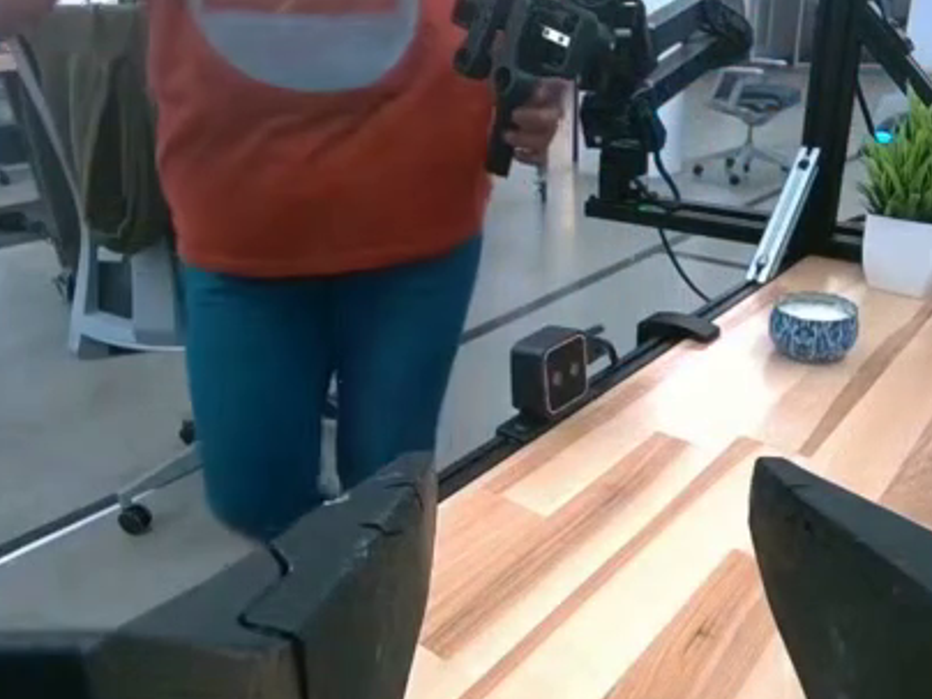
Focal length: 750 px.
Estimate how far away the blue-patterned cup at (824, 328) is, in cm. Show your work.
Actual span: about 5.9 cm
Opposite edges: (771, 328), (857, 328)
Apparent span = 857 - 771 = 86 px
Distance from the camera = focal length * actual span / apparent span = 750 * 5.9 / 86 = 51.5 cm
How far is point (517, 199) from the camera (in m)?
4.70
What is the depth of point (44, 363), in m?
2.50
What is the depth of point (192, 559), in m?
1.60
